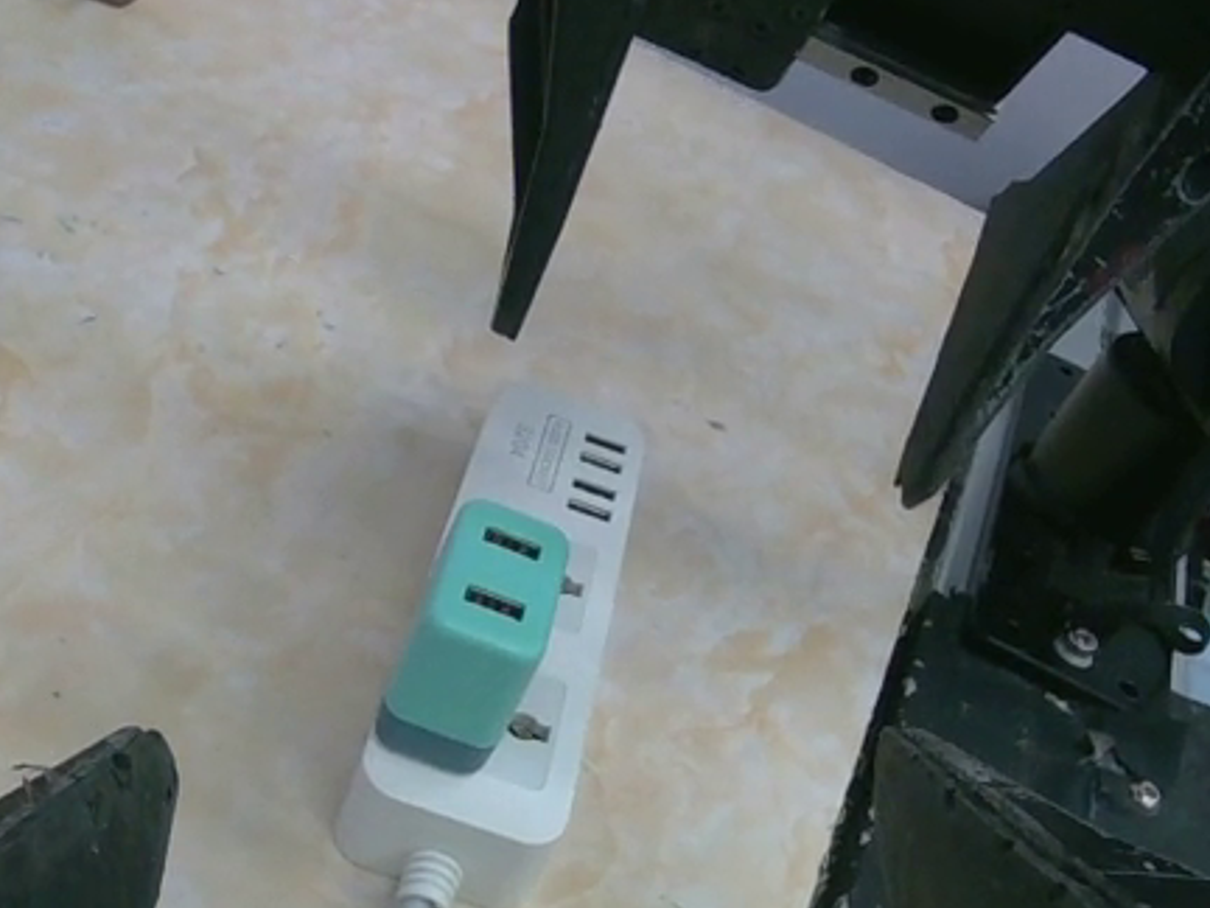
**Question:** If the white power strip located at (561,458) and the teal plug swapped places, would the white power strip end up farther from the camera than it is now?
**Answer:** No

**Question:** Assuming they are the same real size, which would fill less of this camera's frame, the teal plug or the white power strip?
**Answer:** The white power strip

